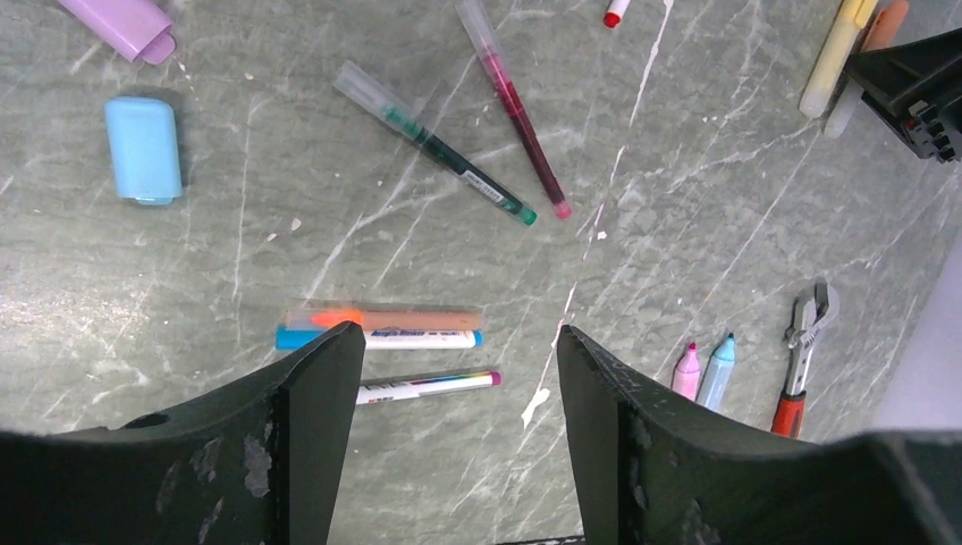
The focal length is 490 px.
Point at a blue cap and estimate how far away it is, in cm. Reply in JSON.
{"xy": [142, 130], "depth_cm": 19.7}
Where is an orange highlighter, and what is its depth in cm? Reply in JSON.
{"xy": [305, 318], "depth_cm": 25.9}
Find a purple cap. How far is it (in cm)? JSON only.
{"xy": [132, 23], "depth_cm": 18.6}
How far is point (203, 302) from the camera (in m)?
0.241
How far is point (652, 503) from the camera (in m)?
0.068
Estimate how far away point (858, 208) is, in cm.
49.8
